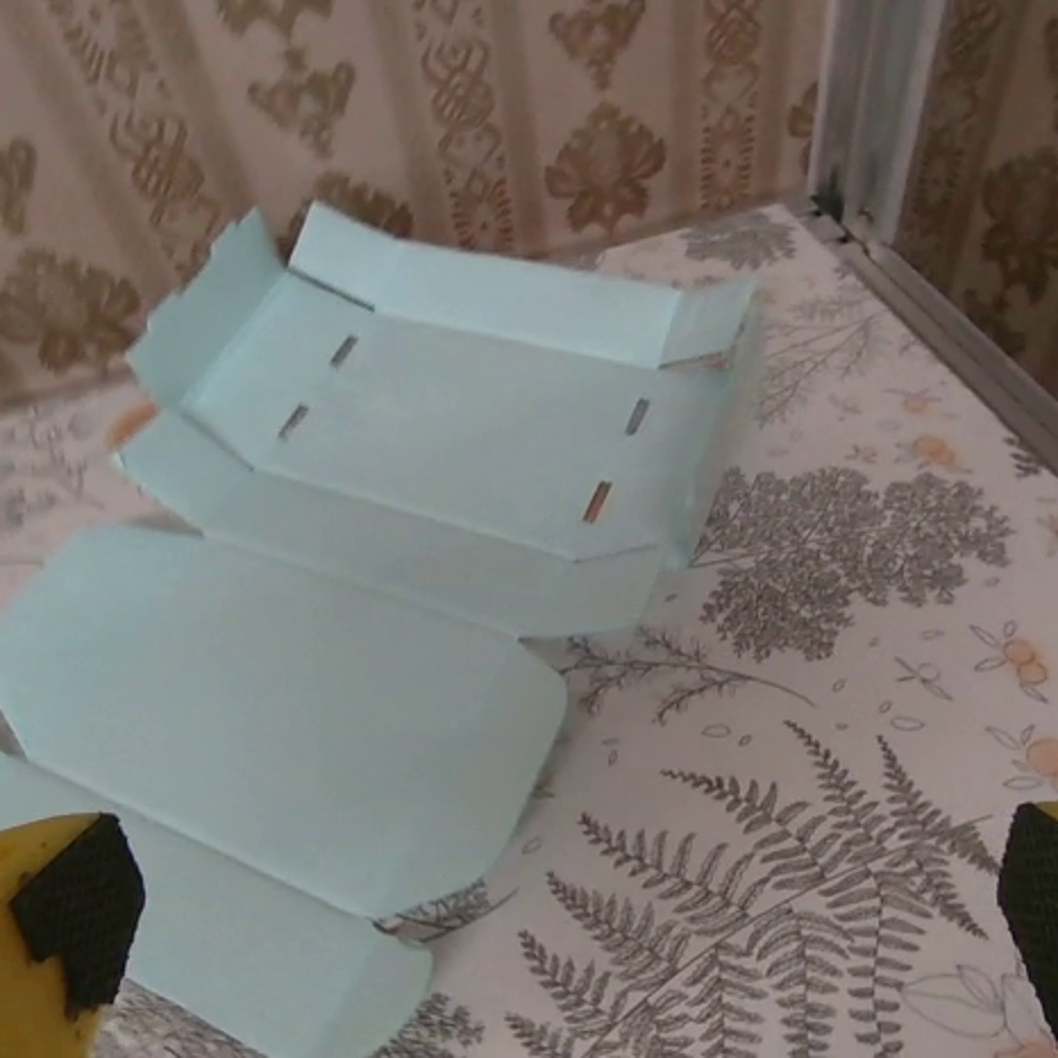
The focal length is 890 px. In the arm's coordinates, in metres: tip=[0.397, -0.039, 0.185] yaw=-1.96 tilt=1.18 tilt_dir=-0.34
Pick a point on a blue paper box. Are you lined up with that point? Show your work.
Blue paper box: pixel (418, 443)
Spot straight below the gripper: below the image
Error right in the image ≈ -0.079 m
Error up in the image ≈ 0.244 m
Image right, in the arm's axes = (cos(yaw), sin(yaw)) = (cos(-1.96), sin(-1.96)) = (-0.379, -0.925)
Image up, in the arm's axes = (-sin(yaw), cos(yaw)) = (0.925, -0.379)
Move = error right × image right + error up × image up = -0.079 × (-0.379, -0.925) + 0.244 × (0.925, -0.379) = (0.256, -0.019) m
New position = tip + move = (0.397, -0.039) + (0.256, -0.019) = (0.653, -0.058) m
Distance to move = √(0.256² + (-0.019)²) = 0.257 m
Lined up (within 0.02 m)? 0.257 ≥ 0.02, so no
